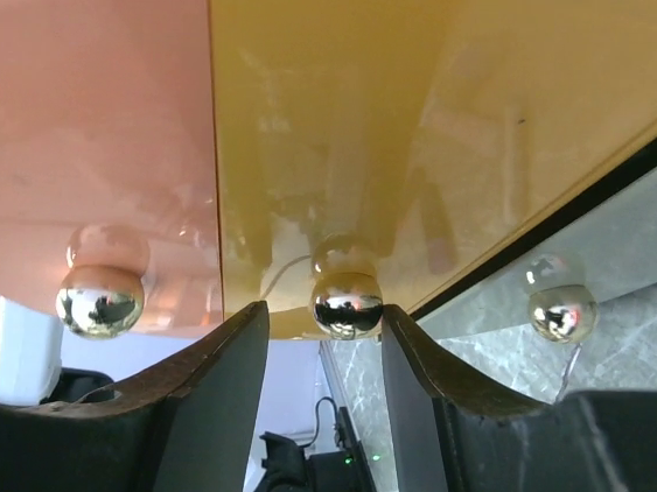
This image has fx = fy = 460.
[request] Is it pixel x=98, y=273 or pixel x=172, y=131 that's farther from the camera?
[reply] pixel x=98, y=273
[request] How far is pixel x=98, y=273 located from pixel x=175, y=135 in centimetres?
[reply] 6.6 centimetres
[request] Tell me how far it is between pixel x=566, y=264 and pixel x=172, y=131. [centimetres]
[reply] 12.4 centimetres
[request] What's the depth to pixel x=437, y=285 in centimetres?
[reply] 16.0 centimetres
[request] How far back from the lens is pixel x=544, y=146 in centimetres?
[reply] 9.8 centimetres
